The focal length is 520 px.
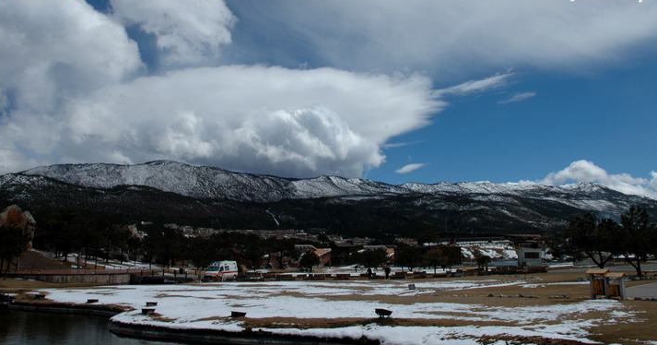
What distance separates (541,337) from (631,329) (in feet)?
13.0

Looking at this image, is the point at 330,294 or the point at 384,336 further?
the point at 330,294

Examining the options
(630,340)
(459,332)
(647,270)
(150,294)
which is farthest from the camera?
(647,270)

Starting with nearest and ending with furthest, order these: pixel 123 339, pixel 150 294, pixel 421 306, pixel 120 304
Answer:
pixel 123 339 < pixel 421 306 < pixel 120 304 < pixel 150 294

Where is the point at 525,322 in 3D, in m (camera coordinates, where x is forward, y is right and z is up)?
(23.81, 9.11, -6.92)

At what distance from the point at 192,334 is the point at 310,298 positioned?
592 inches

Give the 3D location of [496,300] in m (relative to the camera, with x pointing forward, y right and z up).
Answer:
(35.71, 11.61, -8.84)

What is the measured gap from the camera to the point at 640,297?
32.1m

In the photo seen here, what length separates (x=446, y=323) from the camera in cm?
2469

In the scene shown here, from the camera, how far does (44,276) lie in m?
66.2

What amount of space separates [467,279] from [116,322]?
157 feet

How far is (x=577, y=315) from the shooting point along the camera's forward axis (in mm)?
25005

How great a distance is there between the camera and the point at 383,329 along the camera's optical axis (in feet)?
79.7

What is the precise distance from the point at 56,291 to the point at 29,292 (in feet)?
7.98

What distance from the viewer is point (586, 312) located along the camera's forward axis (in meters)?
26.3

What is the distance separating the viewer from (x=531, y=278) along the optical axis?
217ft

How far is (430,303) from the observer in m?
34.7

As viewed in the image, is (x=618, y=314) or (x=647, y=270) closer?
(x=618, y=314)

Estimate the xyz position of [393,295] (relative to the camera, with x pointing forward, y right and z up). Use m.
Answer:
(42.59, 5.31, -10.11)

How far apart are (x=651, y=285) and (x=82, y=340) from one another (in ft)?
138

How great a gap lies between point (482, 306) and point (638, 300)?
29.8 feet

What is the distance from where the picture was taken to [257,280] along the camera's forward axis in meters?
72.5

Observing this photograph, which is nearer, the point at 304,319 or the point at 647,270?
the point at 304,319
